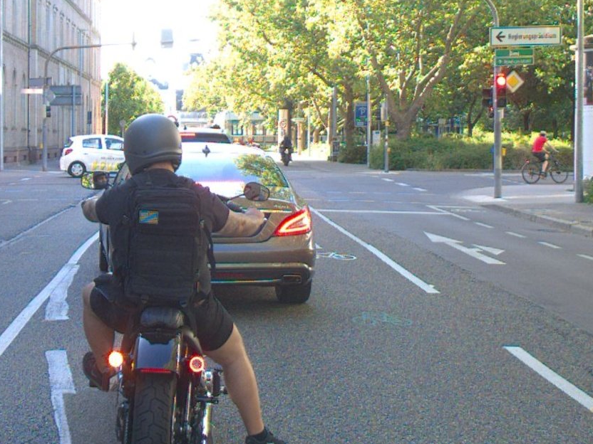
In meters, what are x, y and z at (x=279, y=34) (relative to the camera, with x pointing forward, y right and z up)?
(70.31, -1.07, 11.02)

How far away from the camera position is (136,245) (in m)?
4.91

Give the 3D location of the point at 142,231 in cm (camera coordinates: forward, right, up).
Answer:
(488, -65, -4)

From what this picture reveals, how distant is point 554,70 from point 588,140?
105 ft

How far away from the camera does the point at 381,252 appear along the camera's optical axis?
15646 mm

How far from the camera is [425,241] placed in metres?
17.6

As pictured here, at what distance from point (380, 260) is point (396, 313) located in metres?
4.56

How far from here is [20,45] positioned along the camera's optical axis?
183ft

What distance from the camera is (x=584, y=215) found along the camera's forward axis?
22.9 m

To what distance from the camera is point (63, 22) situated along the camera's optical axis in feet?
235

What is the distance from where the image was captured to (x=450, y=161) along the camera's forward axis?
5359cm

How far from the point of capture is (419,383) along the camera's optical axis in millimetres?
7454

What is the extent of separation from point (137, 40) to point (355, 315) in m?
42.9

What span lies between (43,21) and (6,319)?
5510cm

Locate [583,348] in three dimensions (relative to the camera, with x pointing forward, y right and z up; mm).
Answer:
(8850, 2136, -894)

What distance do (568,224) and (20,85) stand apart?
3972cm

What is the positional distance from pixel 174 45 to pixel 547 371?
44741mm

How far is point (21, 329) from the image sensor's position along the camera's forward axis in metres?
9.23
